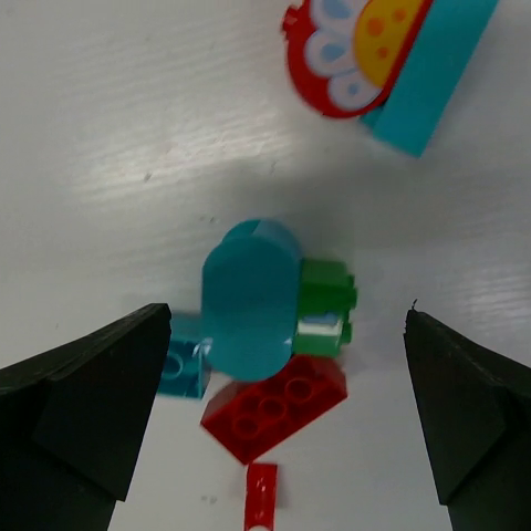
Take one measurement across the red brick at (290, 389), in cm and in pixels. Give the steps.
Real size: about 6.7 cm
Opposite edges: (216, 439), (335, 360)
Size in the image = sqrt((335 - 216)^2 + (439 - 360)^2) = 143 px
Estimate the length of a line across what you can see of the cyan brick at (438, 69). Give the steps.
Real size: about 1.9 cm
Opposite edges: (409, 54), (458, 80)
Size in the image = sqrt((458 - 409)^2 + (80 - 54)^2) = 55 px
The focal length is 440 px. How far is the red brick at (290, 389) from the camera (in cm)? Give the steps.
Distance = focal length * real size / size in the image = 440 * 6.7 / 143 = 20.6 cm
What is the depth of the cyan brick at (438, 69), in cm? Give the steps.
Distance = focal length * real size / size in the image = 440 * 1.9 / 55 = 15.2 cm
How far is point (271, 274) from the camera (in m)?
0.167
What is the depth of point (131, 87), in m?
0.178
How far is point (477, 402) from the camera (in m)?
0.087
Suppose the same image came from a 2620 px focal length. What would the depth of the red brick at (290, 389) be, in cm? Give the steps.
Distance = focal length * real size / size in the image = 2620 * 6.7 / 143 = 122.8 cm
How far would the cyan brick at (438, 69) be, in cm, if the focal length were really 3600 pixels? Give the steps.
Distance = focal length * real size / size in the image = 3600 * 1.9 / 55 = 124.4 cm
